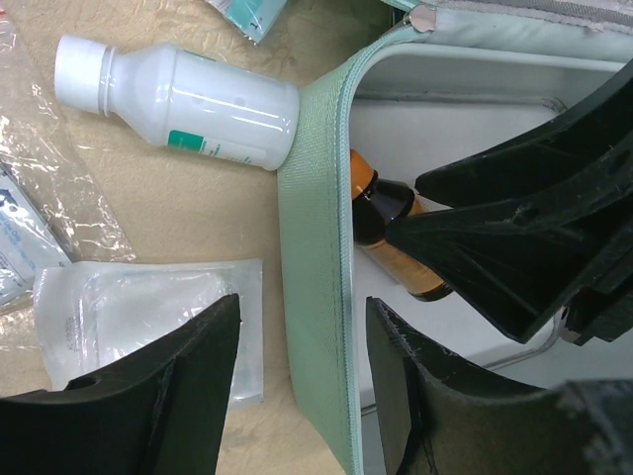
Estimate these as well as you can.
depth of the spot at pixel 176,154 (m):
0.202
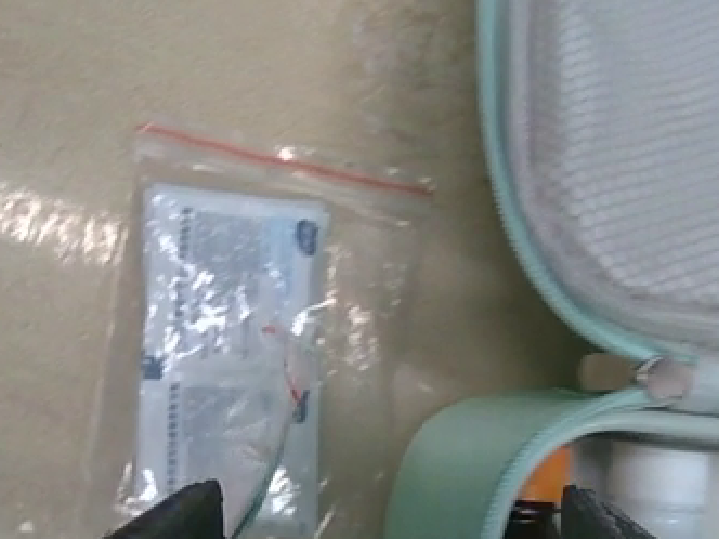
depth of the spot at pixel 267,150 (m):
0.260
